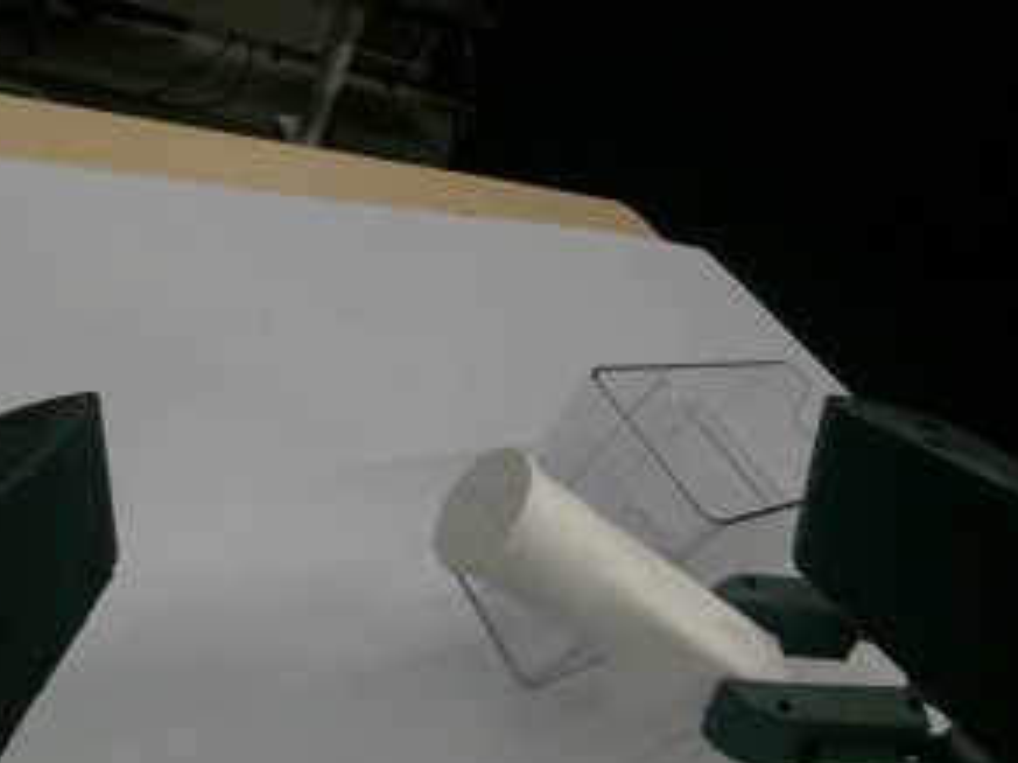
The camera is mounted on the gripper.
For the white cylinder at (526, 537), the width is 2.3 centimeters.
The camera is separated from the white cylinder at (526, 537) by 13.6 centimeters.
